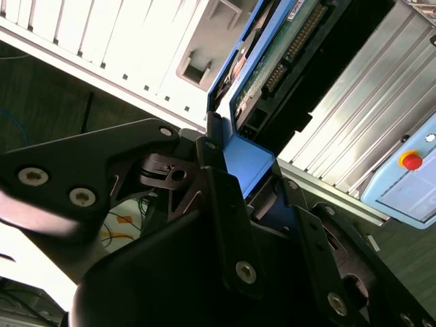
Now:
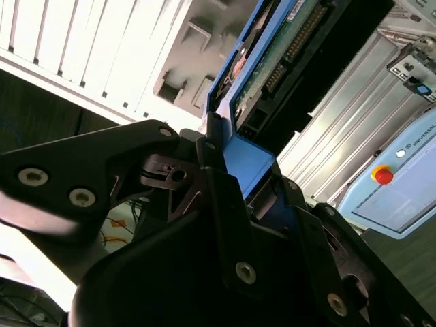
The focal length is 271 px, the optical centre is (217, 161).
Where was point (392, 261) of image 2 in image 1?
[399, 257]
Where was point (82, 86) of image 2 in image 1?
[103, 67]
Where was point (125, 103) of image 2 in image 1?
[146, 86]
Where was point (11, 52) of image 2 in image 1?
[31, 31]
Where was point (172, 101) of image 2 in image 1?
[198, 82]
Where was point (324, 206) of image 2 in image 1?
on the gripper
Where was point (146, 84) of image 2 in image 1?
[169, 66]
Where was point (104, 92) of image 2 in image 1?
[125, 75]
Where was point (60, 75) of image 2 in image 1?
[80, 56]
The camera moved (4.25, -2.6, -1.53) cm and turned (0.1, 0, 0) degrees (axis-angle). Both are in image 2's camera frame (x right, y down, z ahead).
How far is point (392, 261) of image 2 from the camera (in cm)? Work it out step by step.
Match in image 1: (399, 257)
Lens distortion: small
With the camera's turn undone = (399, 257) rotated by (-0.1, 0, 0) degrees = (399, 258)
Shift in x = 399 − 392 = 7 px, too small to triangulate
Depth by eye ≈ 197.8 cm
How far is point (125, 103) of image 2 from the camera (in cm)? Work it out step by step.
Match in image 1: (146, 86)
Lens distortion: small
With the camera's turn undone = (146, 86) rotated by (-0.1, 0, 0) degrees = (146, 87)
Shift in x = 146 − 125 = 21 px
Pixels from centre = 146 − 217 = -71 px
Depth = (focal length × move right − pixels from centre × move ahead) / shift = (271 × 4.25 − (-71) × (-1.53)) / 21 = (1151.75 − 108.63) / 21 = 1043.12 / 21 = 49.7 cm
